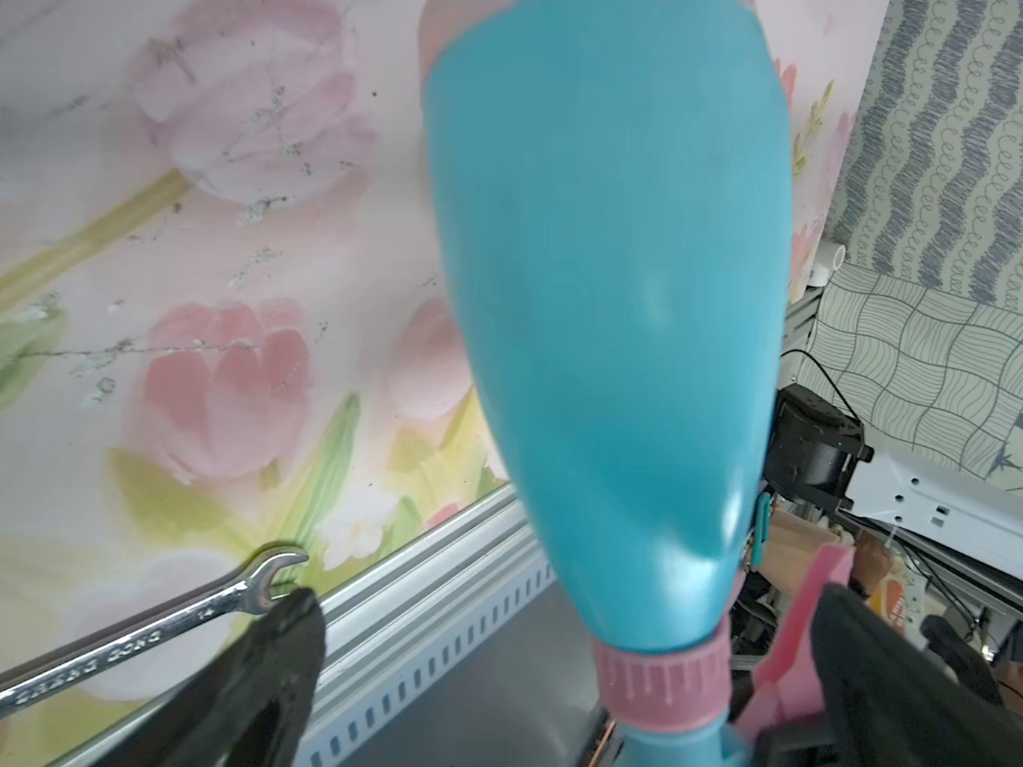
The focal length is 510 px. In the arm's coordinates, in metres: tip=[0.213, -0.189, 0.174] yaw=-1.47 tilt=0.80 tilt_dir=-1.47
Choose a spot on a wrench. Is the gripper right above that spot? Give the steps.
Wrench: pixel (39, 678)
Spot straight below the gripper: (269, 328)
Offset right in the picture ≈ -0.098 m
Offset up in the picture ≈ -0.095 m
Picture right, in the arm's axes = (cos(yaw), sin(yaw)) = (cos(-1.47), sin(-1.47)) = (0.101, -0.995)
Picture up, in the arm's axes = (-sin(yaw), cos(yaw)) = (0.995, 0.101)
Move = offset right × picture right + offset up × picture up = -0.098 × (0.101, -0.995) + (-0.095) × (0.995, 0.101) = (-0.104, 0.088) m
Goal = tip + move = (0.213, -0.189) + (-0.104, 0.088) = (0.109, -0.101) m
Length of the move = √((-0.104)² + 0.088²) = 0.136 m
Lined up (within 0.02 m)? 0.136 ≥ 0.02, so no
